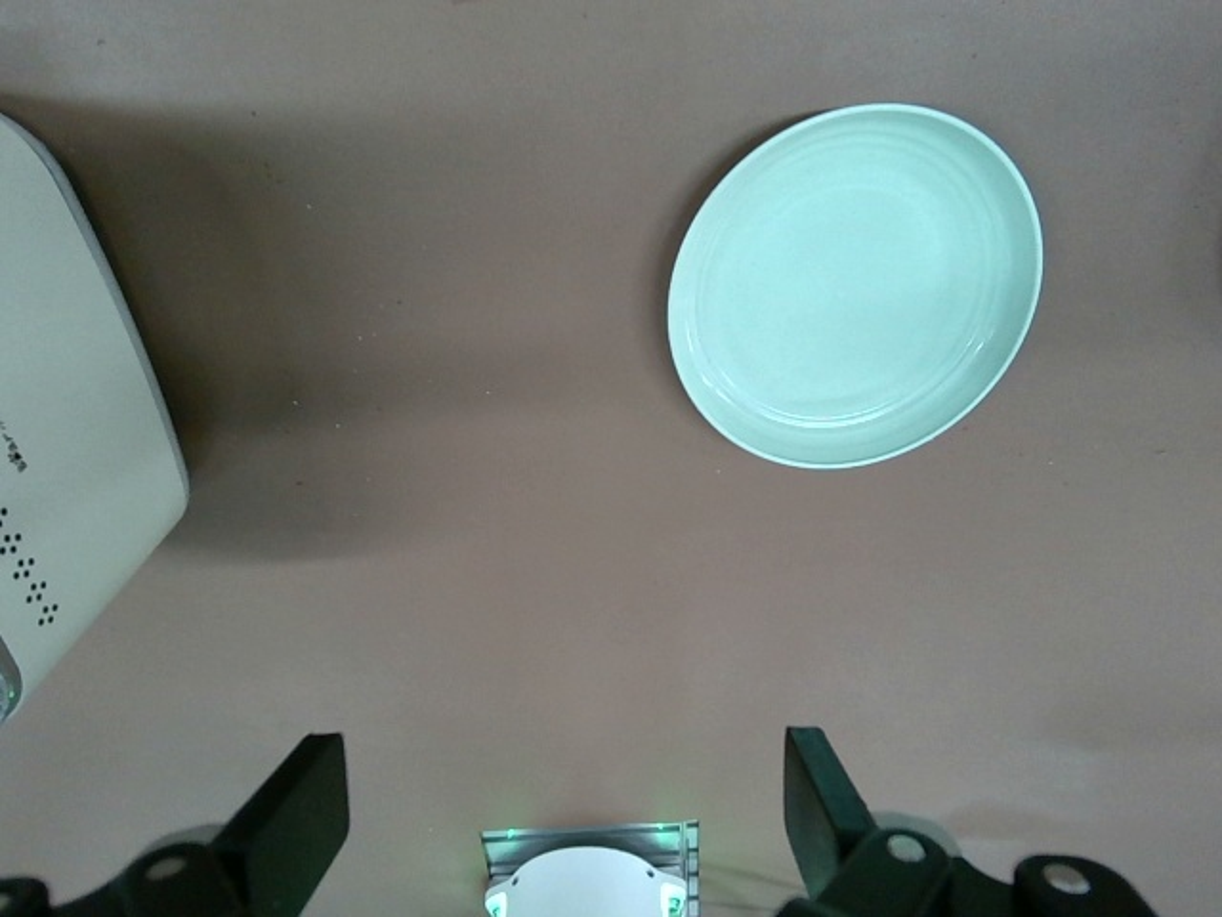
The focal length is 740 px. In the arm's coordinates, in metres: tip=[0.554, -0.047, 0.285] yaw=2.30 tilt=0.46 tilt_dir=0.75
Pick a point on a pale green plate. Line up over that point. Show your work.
Pale green plate: at (854, 285)
Going straight down, the gripper lands at: (590, 307)
Gap right in the picture ~ 0.145 m
Gap up in the picture ~ 0.011 m
Picture right, in the arm's axes = (cos(yaw), sin(yaw)) = (cos(2.30), sin(2.30)) = (-0.666, 0.746)
Picture up, in the arm's axes = (-sin(yaw), cos(yaw)) = (-0.746, -0.666)
Move = gap right * picture right + gap up * picture up = 0.145 * (-0.666, 0.746) + 0.011 * (-0.746, -0.666) = (-0.105, 0.101) m
New position = tip + move = (0.554, -0.047) + (-0.105, 0.101) = (0.449, 0.054) m
Length of the move = sqrt((-0.105)**2 + 0.101**2) = 0.146 m
Lined up before moving (within 0.02 m)? 0.146 >= 0.02, so no
